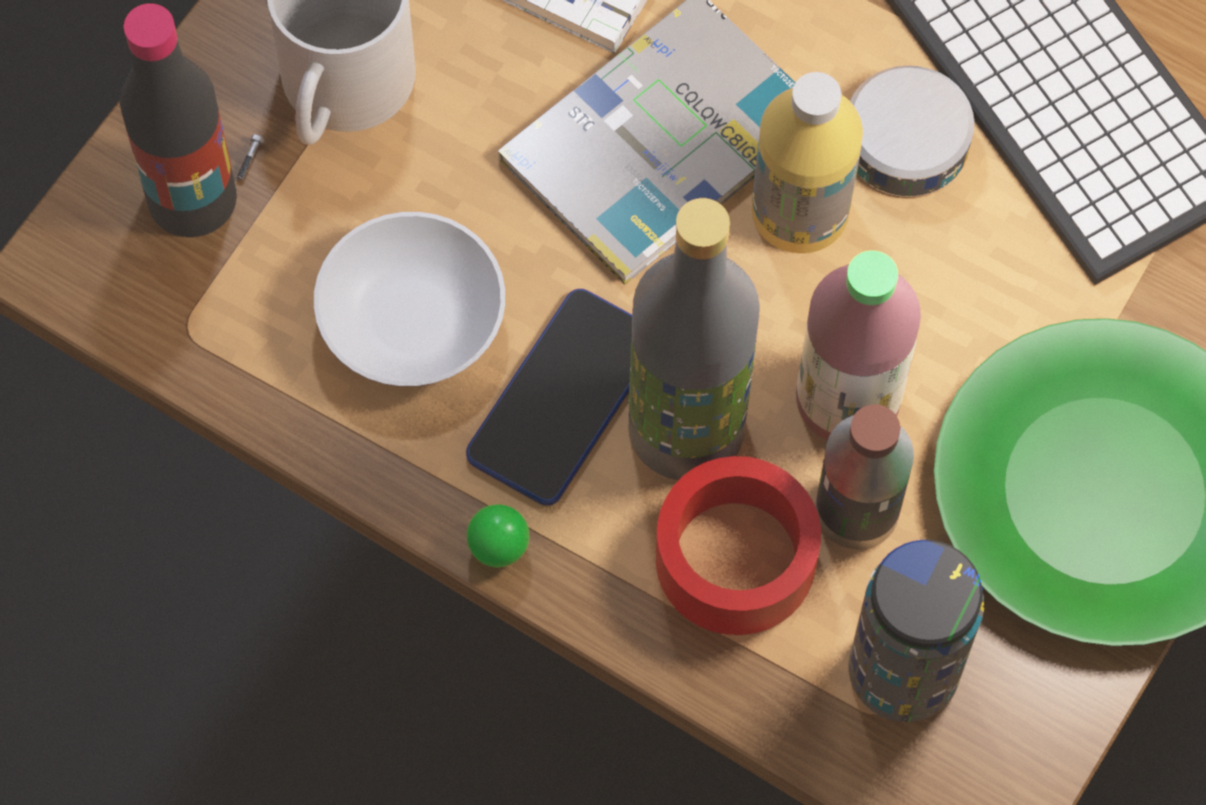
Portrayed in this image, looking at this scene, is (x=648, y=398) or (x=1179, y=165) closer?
(x=648, y=398)

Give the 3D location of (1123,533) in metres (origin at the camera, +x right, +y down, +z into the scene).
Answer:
(0.333, 0.083, 2.039)

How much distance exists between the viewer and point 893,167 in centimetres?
210.5

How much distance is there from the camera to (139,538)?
3.009m

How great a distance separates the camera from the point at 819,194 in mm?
2039

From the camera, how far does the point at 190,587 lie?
9.811 ft

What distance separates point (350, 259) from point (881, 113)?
0.365 m

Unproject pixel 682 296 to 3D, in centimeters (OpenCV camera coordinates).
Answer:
(4.6, -6.1, 184.9)

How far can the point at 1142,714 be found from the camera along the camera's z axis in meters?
2.948

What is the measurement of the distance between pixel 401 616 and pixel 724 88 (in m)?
0.965

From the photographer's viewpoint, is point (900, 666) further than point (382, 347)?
No

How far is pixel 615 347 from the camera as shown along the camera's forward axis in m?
2.082

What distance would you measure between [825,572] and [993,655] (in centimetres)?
11.8

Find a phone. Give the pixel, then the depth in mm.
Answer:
(558, 400), 2068 mm

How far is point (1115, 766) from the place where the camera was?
9.608ft

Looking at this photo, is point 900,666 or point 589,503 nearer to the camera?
point 900,666

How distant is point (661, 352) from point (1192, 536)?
1.288ft

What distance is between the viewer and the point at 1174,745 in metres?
2.937
